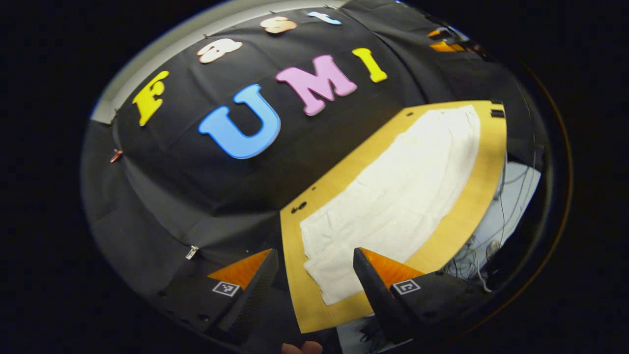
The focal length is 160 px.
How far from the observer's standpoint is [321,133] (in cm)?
74.0

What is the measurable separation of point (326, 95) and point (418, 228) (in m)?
0.728

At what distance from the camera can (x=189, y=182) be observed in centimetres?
55.9

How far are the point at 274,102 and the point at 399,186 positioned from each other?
0.618 metres

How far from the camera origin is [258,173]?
696 millimetres

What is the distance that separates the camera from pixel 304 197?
2.660 feet

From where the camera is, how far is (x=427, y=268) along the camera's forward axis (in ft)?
0.580

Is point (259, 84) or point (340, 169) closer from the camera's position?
point (259, 84)

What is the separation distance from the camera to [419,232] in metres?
0.252

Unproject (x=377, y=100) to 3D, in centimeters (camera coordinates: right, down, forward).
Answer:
(39.1, -55.7, 79.5)

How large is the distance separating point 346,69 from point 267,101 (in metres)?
0.499

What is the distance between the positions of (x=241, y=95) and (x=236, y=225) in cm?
71.9

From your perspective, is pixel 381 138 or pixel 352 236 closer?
pixel 352 236

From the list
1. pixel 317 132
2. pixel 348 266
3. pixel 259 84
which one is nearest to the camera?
pixel 348 266

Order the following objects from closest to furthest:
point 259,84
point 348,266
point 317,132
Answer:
point 348,266
point 259,84
point 317,132

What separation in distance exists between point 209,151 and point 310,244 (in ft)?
1.926

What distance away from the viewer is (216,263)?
555 millimetres

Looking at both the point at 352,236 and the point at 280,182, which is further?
the point at 280,182

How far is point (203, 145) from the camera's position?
54.1 centimetres

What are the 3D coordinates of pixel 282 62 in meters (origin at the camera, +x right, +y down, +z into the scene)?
(-0.156, -0.653, 0.550)

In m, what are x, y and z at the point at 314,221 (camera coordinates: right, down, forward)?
(0.002, 0.175, 0.562)

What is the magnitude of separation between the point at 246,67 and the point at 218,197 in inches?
28.34

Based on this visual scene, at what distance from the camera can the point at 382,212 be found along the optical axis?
380 mm
